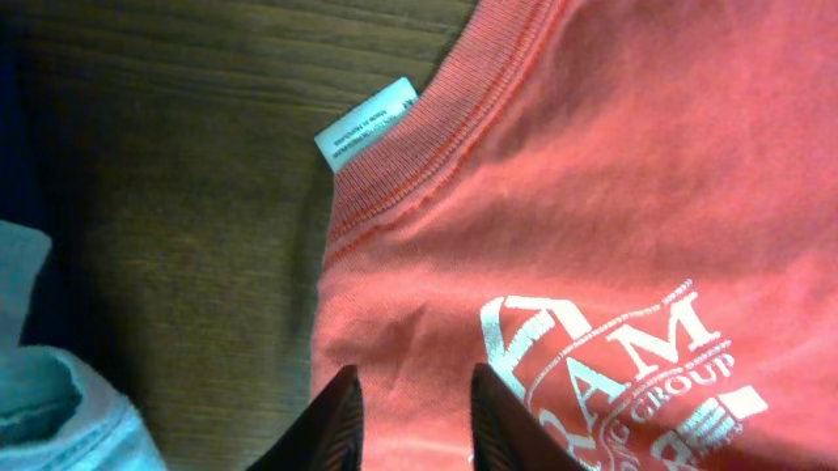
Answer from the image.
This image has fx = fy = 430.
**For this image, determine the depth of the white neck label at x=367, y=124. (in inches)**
Approximately 5.1 inches.

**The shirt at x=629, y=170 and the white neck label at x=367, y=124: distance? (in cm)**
That's roughly 7.9 centimeters.

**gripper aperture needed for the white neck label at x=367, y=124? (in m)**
Just about 0.011 meters.

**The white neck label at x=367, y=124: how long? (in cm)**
Maybe 3.4 centimeters.

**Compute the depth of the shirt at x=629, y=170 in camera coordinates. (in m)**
0.125 meters or so.

